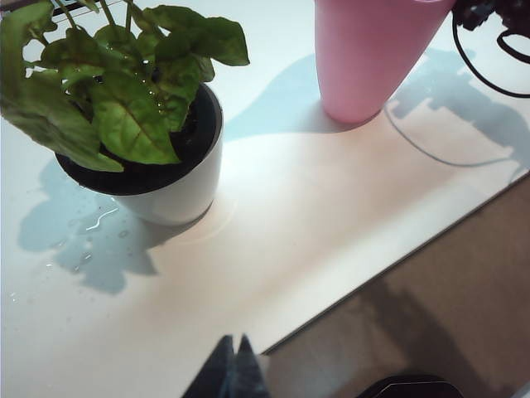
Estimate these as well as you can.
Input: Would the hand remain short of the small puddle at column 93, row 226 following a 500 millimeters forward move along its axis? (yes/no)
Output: No
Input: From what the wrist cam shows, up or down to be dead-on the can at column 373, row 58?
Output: Up
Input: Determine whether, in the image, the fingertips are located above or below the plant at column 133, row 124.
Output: Below
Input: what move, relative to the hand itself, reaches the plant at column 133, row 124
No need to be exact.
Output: 79 millimeters left, 6 millimeters up, 165 millimeters forward
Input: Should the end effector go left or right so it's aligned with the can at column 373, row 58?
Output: Right
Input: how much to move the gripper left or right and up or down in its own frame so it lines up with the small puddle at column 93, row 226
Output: 190 millimeters left, 148 millimeters down
